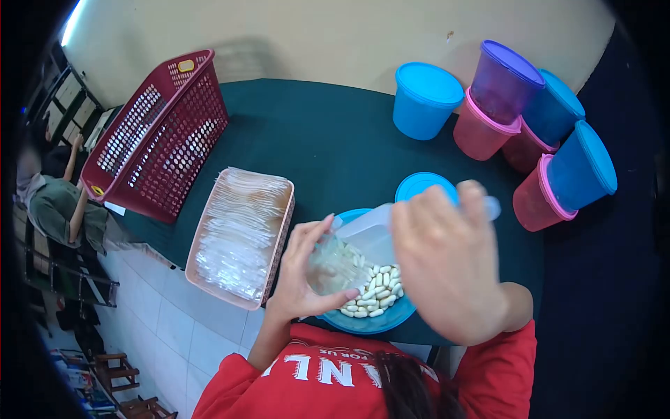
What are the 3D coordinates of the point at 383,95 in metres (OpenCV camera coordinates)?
(0.167, -0.413, 0.744)

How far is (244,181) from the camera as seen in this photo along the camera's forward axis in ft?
1.582

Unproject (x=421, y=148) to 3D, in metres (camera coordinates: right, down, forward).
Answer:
(0.309, -0.210, 0.763)

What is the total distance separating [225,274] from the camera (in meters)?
0.439

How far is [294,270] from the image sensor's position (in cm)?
21.4

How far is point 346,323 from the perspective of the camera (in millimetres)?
374

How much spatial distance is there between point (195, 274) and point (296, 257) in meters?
0.414

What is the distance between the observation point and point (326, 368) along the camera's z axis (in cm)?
19.2

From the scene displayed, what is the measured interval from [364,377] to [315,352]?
2.80 inches

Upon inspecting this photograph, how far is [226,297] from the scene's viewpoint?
40.2 cm

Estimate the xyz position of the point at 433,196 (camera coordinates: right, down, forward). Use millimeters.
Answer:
(62, -4, 133)

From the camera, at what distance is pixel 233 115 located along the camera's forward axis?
670 mm

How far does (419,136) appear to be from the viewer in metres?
0.642

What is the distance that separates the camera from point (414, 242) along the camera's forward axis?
0.401ft

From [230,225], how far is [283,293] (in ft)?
1.008
